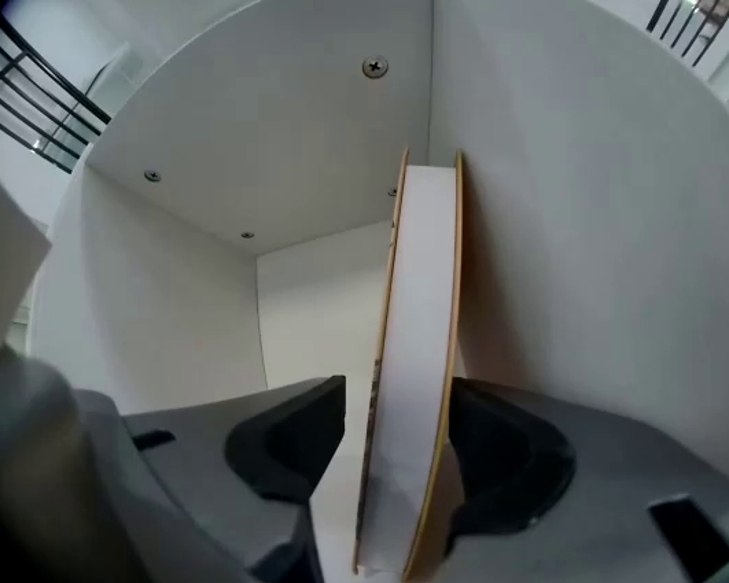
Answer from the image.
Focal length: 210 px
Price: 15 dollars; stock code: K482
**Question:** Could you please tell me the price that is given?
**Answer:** The price given is 15 dollars.

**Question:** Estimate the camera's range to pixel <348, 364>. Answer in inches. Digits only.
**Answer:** 9.5

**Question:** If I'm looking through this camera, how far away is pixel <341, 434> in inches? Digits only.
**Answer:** 3.6

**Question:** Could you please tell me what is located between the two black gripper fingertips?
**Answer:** An upright book.

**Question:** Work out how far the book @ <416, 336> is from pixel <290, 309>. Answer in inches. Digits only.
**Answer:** 8.6

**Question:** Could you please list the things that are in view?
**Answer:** A book, a white shelf compartment, screws, a gripper with black fingertips and some dark bars are in view.

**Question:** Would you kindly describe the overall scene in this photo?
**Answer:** A gripper with black fingertips is positioned around a book standing upright in a white compartment, with the page edges facing the camera. Several screws are visible in the panel above, and dark bars can be seen in the upper corners of the view.

